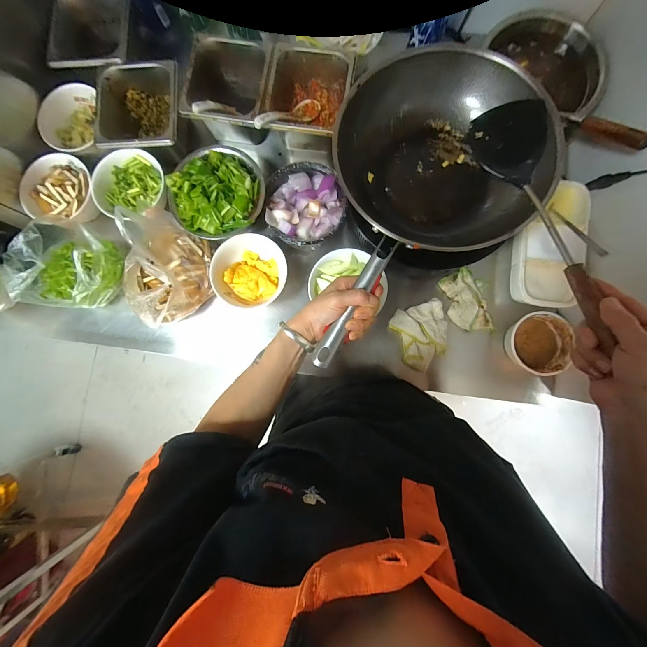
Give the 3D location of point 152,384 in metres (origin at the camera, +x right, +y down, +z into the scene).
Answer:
(-0.849, 0.303, 1.424)

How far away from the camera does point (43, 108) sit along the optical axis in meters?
0.58

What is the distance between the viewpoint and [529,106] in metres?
0.37

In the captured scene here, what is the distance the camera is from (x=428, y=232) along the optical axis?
483mm

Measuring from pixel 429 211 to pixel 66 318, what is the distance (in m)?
0.76

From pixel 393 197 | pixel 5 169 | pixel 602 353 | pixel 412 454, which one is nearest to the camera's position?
pixel 412 454

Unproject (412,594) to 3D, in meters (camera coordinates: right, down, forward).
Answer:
(0.047, 0.143, 0.152)

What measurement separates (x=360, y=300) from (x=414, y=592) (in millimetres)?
276

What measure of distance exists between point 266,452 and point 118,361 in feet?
5.08

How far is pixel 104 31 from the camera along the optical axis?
0.60 metres

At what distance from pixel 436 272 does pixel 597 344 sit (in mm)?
321

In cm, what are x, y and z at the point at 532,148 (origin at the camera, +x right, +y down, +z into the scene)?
(27.6, -23.1, 38.0)

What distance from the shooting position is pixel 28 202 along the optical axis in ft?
1.86

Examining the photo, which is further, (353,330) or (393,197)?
(393,197)

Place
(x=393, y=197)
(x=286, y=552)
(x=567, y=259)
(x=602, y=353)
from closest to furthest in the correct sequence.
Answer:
(x=286, y=552), (x=602, y=353), (x=567, y=259), (x=393, y=197)

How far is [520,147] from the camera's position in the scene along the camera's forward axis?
1.275ft

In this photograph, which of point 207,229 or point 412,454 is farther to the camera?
point 207,229

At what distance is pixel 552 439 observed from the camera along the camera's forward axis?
121.3cm

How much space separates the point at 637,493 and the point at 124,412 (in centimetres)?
175.2

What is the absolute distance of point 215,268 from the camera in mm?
547

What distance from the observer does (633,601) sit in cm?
27.1

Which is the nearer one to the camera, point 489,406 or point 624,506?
point 624,506

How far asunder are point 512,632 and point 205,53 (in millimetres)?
844
